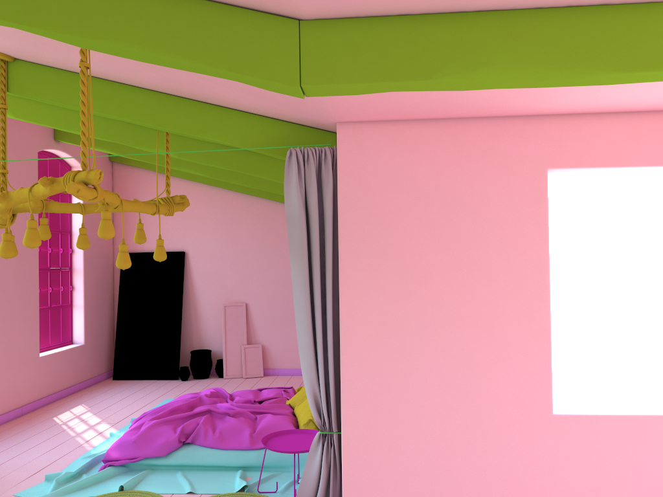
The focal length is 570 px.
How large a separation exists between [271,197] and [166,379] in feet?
11.8

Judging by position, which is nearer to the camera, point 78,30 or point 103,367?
point 78,30

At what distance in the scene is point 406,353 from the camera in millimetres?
3914

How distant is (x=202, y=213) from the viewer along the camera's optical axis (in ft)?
33.5

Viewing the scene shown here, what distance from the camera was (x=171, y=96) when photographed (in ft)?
14.5

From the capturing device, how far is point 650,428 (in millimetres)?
3775

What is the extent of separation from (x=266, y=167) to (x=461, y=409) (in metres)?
3.59

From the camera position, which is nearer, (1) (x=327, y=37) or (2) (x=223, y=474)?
(1) (x=327, y=37)

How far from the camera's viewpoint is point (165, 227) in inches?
404

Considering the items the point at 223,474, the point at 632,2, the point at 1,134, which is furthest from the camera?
the point at 223,474

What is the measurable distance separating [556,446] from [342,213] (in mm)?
2116

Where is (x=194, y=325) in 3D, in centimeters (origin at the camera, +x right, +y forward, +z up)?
(-243, 1020, -126)

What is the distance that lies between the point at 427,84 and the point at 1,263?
22.3 feet

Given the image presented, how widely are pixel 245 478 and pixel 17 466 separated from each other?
2.35m

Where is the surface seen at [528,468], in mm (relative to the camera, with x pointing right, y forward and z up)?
(1314, 3838, -1429)

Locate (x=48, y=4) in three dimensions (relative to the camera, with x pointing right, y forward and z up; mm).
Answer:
(-1168, 2374, 1038)

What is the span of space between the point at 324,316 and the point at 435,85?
2.23 m

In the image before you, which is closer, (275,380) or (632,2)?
(632,2)

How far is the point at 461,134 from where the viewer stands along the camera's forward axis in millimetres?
3901

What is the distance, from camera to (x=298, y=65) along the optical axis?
2285 millimetres

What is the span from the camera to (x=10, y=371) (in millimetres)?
7405

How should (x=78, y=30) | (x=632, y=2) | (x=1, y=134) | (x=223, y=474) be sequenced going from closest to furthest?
(x=632, y=2), (x=78, y=30), (x=1, y=134), (x=223, y=474)

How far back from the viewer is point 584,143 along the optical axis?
383 centimetres
